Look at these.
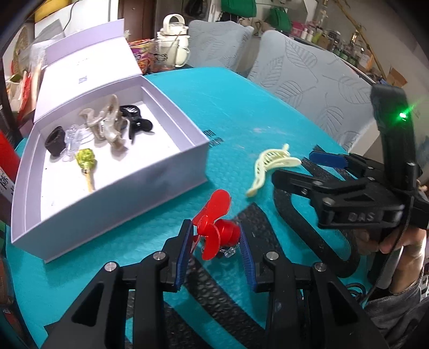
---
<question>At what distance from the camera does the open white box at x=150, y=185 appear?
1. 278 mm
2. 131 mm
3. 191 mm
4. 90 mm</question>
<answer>2</answer>
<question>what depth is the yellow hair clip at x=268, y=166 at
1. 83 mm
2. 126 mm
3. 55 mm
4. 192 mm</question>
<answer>4</answer>
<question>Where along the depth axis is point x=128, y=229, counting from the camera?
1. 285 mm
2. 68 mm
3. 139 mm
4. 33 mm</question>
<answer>3</answer>
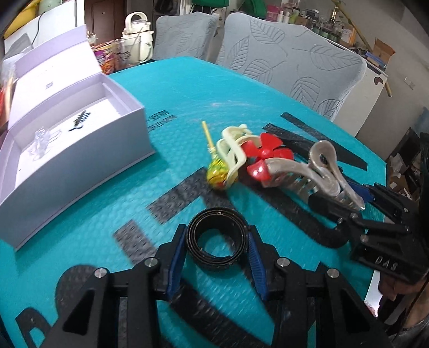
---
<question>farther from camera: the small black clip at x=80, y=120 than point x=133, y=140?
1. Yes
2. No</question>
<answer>1</answer>
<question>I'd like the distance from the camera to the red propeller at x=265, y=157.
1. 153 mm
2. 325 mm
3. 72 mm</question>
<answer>1</answer>
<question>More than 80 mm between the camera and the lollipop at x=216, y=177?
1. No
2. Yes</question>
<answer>2</answer>
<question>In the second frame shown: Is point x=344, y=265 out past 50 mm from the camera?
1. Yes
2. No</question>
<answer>1</answer>
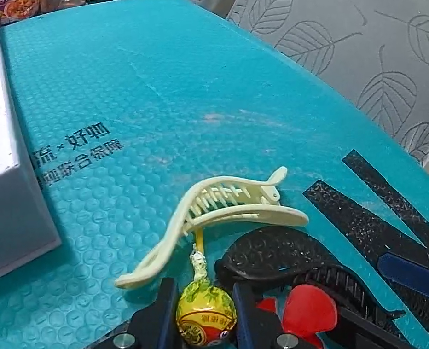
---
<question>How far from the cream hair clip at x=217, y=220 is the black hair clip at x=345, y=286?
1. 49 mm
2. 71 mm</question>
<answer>2</answer>
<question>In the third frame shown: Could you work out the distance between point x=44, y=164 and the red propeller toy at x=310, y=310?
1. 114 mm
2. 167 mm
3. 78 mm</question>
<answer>2</answer>
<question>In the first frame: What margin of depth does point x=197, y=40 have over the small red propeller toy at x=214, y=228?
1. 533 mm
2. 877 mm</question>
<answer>1</answer>
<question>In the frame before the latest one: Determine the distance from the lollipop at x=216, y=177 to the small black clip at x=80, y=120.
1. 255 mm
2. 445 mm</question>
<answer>1</answer>
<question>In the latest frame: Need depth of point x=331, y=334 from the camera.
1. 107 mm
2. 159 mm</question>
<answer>1</answer>
